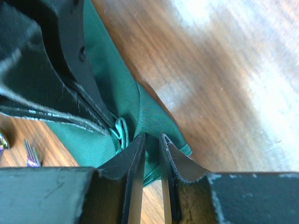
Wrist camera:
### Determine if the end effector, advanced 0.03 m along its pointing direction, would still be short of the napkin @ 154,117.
no

